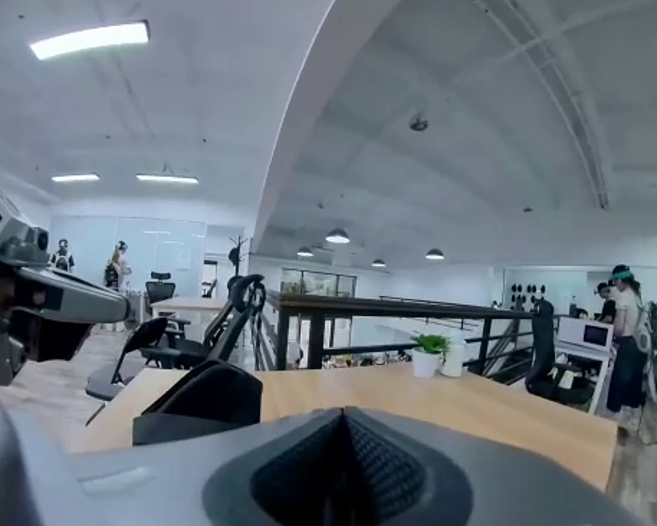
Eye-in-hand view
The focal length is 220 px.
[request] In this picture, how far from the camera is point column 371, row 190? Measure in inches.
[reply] ~215.4 in
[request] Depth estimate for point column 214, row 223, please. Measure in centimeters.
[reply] ~551.7 cm
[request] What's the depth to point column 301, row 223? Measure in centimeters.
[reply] ~671.8 cm
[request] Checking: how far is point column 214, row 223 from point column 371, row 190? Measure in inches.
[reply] ~163.3 in
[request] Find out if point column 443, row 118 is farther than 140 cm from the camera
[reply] yes
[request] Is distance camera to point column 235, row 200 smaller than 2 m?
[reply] no
